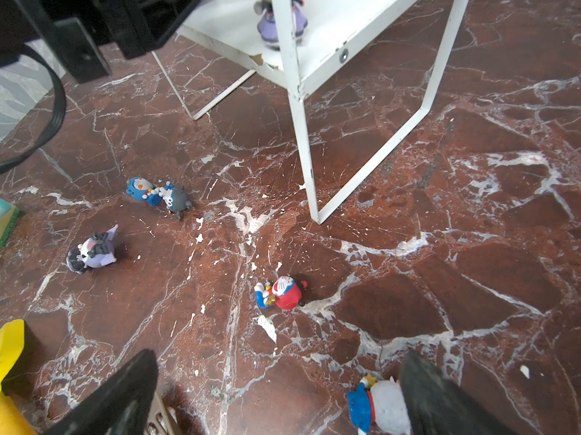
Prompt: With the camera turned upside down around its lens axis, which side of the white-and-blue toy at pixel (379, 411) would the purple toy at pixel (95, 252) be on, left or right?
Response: Right

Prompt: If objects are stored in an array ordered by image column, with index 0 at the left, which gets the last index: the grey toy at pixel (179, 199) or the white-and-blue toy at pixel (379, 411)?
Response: The white-and-blue toy

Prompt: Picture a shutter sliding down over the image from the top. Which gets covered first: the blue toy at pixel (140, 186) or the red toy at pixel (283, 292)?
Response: The blue toy

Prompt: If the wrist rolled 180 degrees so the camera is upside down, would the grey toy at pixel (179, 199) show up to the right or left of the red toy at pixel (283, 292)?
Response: Right

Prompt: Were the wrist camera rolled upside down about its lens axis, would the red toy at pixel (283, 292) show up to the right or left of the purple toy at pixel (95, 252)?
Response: Left

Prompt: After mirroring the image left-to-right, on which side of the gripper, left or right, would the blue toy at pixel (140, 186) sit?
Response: Right

